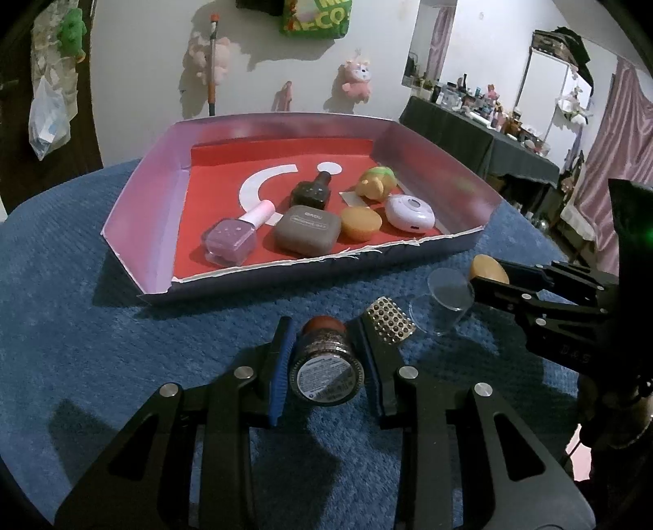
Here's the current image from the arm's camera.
- Is the surface at column 481, row 195 nearer the camera than the surface at column 418, row 130 is? Return a boolean.
- true
- Checking: how far is the surface at column 481, row 195 from the surface at column 400, row 62? Tell me briefly.
- Approximately 56.3 inches.
- What distance is there between the surface at column 418, row 130 and the surface at column 350, row 195? Tell me briefly.
- Roughly 53.0 inches in a straight line.
